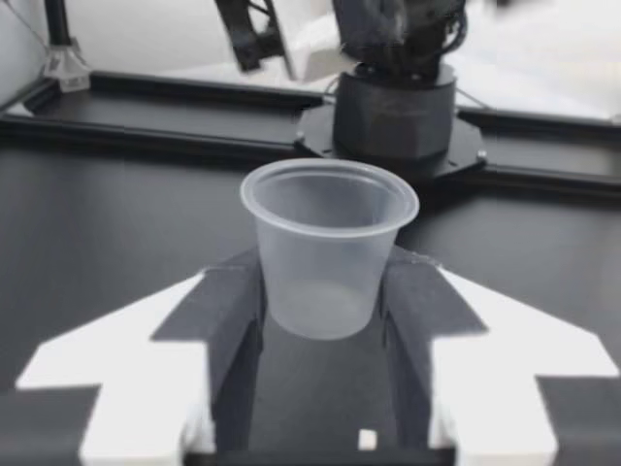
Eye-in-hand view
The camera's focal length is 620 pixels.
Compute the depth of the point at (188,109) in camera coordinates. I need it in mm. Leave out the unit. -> 759
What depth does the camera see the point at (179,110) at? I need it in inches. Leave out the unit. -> 29.7
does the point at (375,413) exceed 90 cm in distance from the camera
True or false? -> false
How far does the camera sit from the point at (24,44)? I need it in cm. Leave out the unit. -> 75.1
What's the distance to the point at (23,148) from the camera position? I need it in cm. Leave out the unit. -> 64.1
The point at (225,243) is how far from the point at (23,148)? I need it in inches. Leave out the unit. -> 11.3
